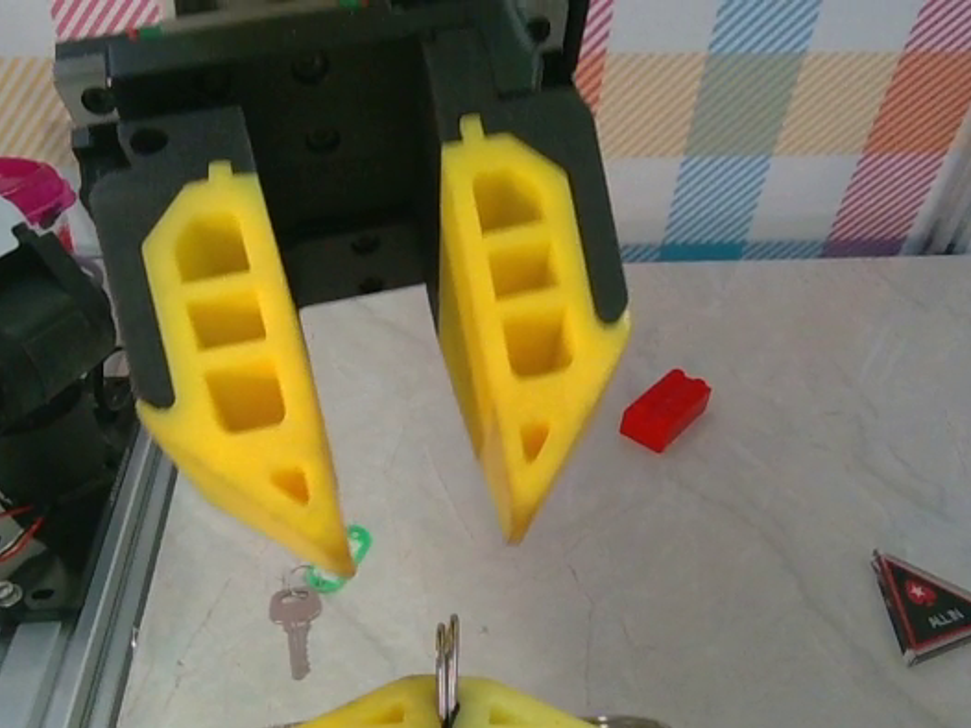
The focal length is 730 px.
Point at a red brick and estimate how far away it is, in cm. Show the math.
Pixel: (665, 411)
Endpoints: (646, 390), (683, 429)
Size in pixels = sqrt((683 - 646)^2 + (429 - 390)^2) = 54 px
Physical size: about 3.6 cm
Depth = focal length * physical size / size in pixels = 730 * 3.6 / 54 = 48.7 cm
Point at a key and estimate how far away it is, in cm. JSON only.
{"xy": [292, 627], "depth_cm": 36.9}
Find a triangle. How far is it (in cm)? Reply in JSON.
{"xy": [938, 606], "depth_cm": 37.4}
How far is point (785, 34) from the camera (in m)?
0.603
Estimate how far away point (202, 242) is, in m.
0.115
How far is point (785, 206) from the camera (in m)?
0.711
